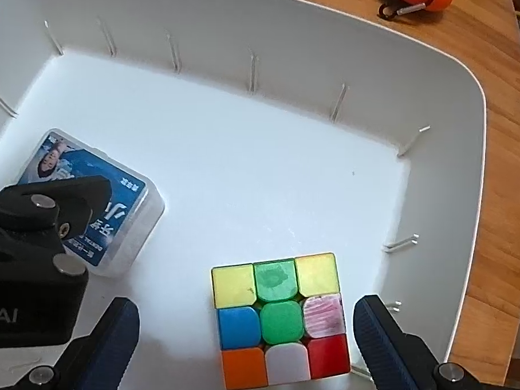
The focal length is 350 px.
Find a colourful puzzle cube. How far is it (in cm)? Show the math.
Pixel: (280, 319)
Edges: (218, 329), (344, 313)
Size in the image = √((344 - 218)² + (329 - 313)²) = 127 px
True size ≈ 5.3 cm
Depth = focal length × true size / size in the image = 350 × 5.3 / 127 = 14.6 cm
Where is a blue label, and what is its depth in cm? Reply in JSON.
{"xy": [122, 205], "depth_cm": 17.6}
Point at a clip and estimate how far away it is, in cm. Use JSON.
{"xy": [411, 9], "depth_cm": 24.9}
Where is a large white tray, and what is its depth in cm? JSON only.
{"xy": [443, 125], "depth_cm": 17.7}
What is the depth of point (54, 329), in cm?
7.2
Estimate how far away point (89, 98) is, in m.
0.23
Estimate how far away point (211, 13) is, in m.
0.19
